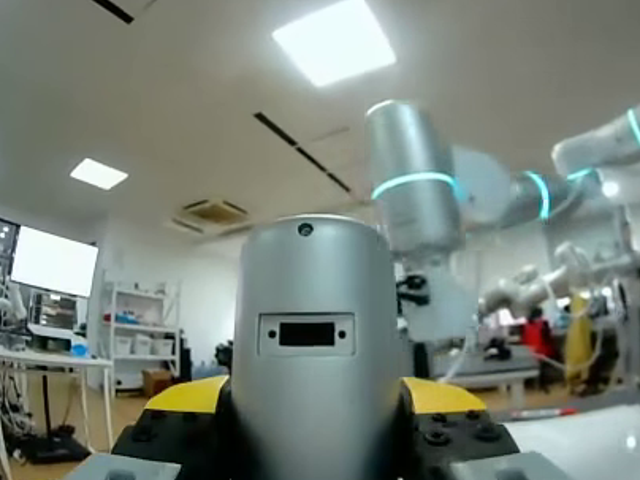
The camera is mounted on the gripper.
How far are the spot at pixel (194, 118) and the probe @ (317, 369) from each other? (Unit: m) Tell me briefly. Measured point to point, the spot at pixel (194, 118) and the probe @ (317, 369) are 2.883 meters apart.
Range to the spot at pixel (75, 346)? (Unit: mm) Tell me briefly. Relative to the camera, the spot at pixel (75, 346) sits at a depth of 1481 millimeters.
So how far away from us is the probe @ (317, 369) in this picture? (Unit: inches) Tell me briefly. The estimated depth of the probe @ (317, 369) from the camera is 3.0 inches.
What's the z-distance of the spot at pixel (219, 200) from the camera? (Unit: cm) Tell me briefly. The distance from the camera to the spot at pixel (219, 200) is 409.6 centimeters.
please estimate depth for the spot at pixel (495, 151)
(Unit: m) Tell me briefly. The spot at pixel (495, 151) sits 3.022 meters from the camera.
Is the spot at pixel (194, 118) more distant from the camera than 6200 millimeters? No
